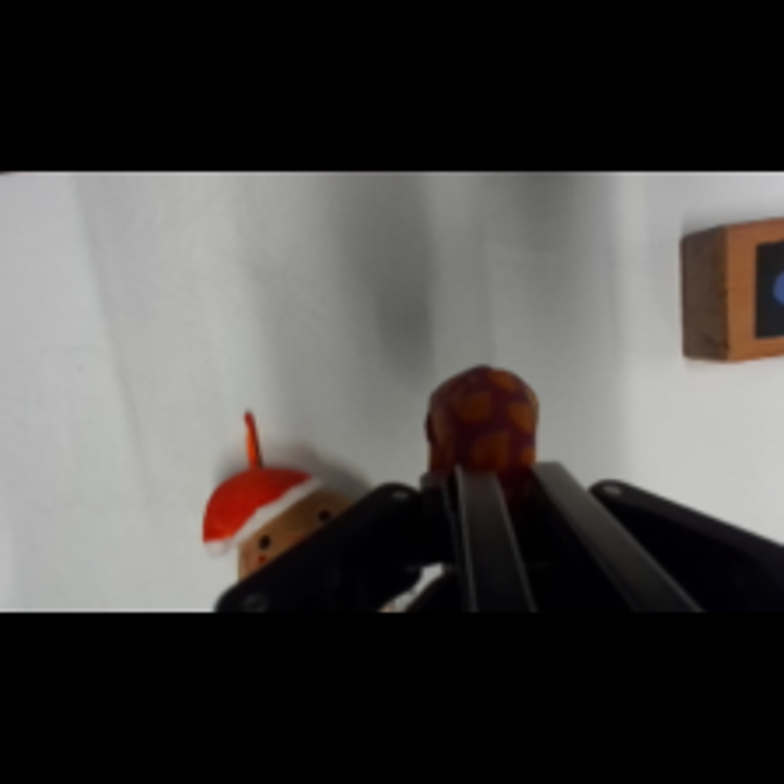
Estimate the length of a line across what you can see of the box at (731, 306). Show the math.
True size ≈ 8.6 cm
Edge pixels: (731, 225), (731, 362)
Size in pixels = 362 − 225 = 137 px
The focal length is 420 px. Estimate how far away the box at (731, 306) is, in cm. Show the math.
Distance from the camera = focal length × true size ÷ size in pixels = 420 × 8.6 ÷ 137 = 26.4 cm
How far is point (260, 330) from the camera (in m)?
0.297
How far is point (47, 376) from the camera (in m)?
0.294
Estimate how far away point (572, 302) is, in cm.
30.5
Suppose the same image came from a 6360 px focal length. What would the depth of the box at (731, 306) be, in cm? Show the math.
Distance from the camera = focal length × true size ÷ size in pixels = 6360 × 8.6 ÷ 137 = 399.2 cm
